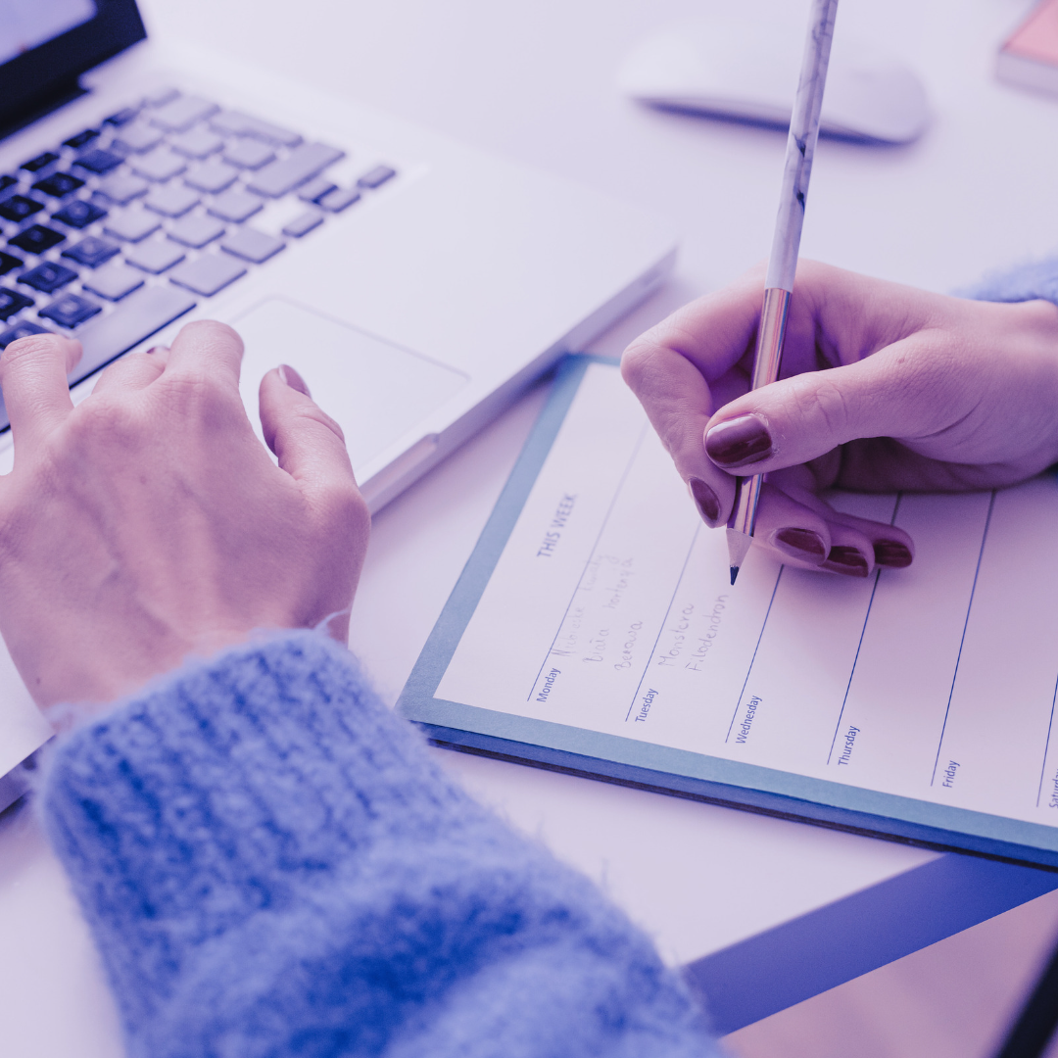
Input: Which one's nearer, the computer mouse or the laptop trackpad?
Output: The laptop trackpad
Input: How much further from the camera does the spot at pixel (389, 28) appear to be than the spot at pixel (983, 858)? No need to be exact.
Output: 284 mm
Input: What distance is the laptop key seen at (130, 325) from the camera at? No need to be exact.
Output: 468 mm
